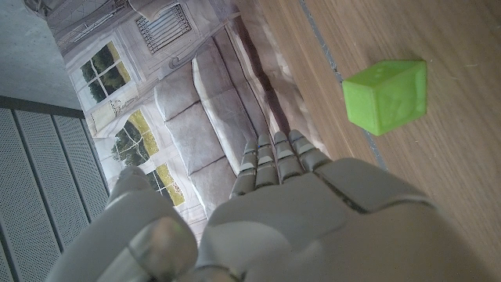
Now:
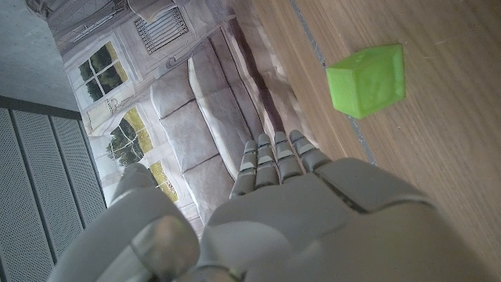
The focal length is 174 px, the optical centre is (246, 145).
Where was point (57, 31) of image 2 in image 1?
[57, 31]
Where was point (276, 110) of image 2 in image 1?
[282, 110]
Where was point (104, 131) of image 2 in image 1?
[109, 133]
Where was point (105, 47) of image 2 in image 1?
[106, 47]
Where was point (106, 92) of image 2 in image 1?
[109, 93]
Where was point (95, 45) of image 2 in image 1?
[96, 45]
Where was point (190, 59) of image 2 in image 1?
[194, 59]
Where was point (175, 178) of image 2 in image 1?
[182, 180]
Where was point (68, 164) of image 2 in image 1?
[73, 163]
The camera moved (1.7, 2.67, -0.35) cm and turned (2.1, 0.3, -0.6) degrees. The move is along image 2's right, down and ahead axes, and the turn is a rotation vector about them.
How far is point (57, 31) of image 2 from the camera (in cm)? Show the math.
Match in image 1: (57, 31)
Lens distortion: small, but non-square pixels can throw off triangulation
Depth ≈ 76.7 cm
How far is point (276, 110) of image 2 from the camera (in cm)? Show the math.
Match in image 1: (282, 110)
Lens distortion: small
With the camera's turn undone = (282, 110) rotated by (-2.1, -0.3, 0.6) degrees = (281, 117)
Shift in y = 117 - 110 = 7 px, too small to triangulate
Depth ≈ 58.9 cm
